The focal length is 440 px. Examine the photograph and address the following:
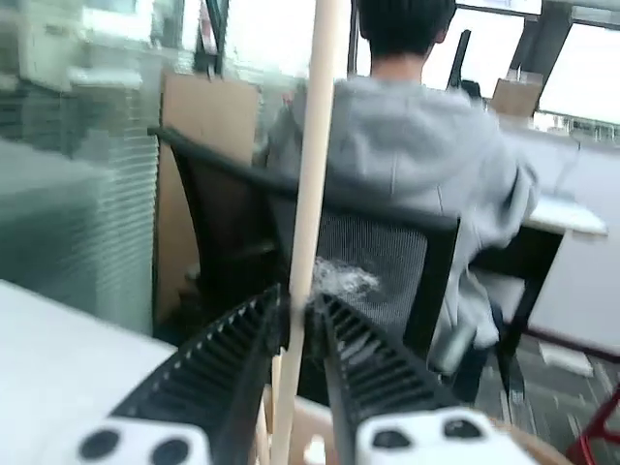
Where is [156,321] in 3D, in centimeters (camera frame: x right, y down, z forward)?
(-34.2, 21.9, 101.9)

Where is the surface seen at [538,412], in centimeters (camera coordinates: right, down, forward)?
(80.6, 64.3, 152.4)

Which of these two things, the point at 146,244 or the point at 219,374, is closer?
the point at 219,374

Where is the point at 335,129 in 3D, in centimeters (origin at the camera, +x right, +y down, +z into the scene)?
(4.6, -14.4, 65.3)

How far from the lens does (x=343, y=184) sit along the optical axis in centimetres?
64.3

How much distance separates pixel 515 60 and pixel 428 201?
5.706ft

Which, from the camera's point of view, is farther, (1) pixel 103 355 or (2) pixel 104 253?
(2) pixel 104 253

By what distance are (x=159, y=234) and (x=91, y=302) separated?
19.1cm

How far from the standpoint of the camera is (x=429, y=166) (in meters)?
0.626

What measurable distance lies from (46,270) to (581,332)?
196.1cm

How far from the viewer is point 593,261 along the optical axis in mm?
1737

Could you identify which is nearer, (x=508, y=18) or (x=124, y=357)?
(x=124, y=357)

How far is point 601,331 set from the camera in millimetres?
1820

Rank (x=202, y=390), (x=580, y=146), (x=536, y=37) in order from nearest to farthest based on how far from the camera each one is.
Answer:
(x=202, y=390)
(x=580, y=146)
(x=536, y=37)

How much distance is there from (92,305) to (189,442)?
942 mm

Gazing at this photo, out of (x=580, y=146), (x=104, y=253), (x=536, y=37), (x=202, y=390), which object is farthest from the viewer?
(x=536, y=37)

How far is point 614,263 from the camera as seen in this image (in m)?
1.724

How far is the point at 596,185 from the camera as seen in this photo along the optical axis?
1661 millimetres

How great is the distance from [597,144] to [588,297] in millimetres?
616

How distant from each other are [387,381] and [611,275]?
2.047m

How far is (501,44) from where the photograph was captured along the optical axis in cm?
199.8

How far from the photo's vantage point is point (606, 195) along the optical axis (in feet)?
5.448

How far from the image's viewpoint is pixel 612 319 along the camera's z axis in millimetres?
1791
